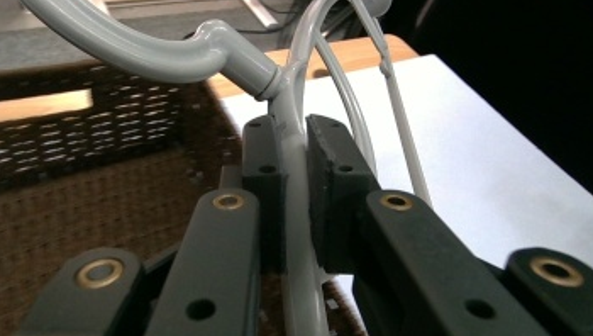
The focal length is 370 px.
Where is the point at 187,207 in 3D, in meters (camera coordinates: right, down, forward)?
(-0.110, 0.040, 0.361)

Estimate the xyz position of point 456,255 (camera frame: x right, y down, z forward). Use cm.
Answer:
(2.7, 1.5, 6.5)

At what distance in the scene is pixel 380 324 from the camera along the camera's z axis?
0.07 meters

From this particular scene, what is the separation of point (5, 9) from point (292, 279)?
1978mm

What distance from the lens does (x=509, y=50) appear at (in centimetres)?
99.8

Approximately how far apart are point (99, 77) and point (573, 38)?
3.177 ft

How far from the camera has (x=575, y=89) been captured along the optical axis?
0.84 meters

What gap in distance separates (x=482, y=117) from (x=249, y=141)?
0.63 metres

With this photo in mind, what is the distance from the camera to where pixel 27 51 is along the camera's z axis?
4.519ft

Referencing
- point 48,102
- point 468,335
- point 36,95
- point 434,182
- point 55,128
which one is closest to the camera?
point 468,335

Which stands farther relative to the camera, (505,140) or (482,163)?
(505,140)

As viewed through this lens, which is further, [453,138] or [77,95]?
[453,138]

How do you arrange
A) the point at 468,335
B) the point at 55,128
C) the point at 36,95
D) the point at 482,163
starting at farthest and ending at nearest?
the point at 482,163 → the point at 55,128 → the point at 36,95 → the point at 468,335

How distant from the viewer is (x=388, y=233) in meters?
0.07

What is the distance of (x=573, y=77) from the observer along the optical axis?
84.3 centimetres

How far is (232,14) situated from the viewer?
1842 millimetres

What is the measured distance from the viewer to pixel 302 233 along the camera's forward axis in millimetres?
99

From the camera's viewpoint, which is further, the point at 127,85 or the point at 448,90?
the point at 448,90

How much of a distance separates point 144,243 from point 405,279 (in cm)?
31.0

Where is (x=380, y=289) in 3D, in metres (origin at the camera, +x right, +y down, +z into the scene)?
(0.018, 0.026, 0.078)

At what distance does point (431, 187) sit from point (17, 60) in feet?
5.13

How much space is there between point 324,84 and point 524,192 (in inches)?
12.91

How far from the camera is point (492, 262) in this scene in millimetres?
441
